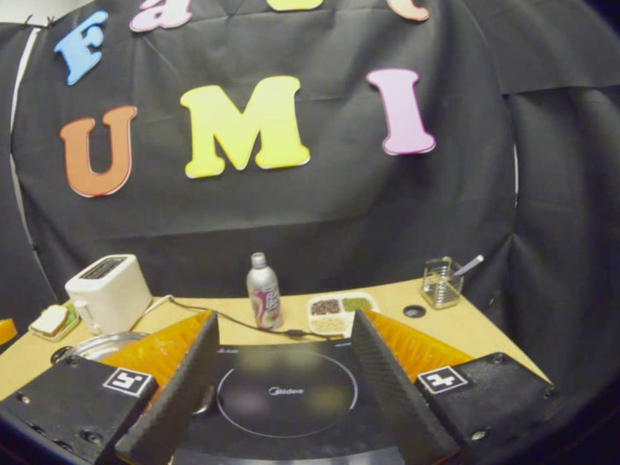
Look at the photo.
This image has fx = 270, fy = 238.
farther from camera: the spot at (466,155) or the spot at (234,330)?

The spot at (466,155)

From the spot at (397,72), how far is the spot at (412,317)? Roughly is fine.

76 cm

Depth-wise, the spot at (412,317) or the spot at (305,278): which comes first?

The spot at (412,317)

I'm checking: the spot at (111,211) further than 150 cm from the camera? Reply YES or NO.

NO

How far does the camera sit from the spot at (397,72)? Roughly is fine.

64 cm

Looking at this photo, what's the depth of the spot at (342,307)? Roughly is fine.

59 cm

Distance of the spot at (466,155) relative to the spot at (342,307)? Roughly is fine.

65 cm

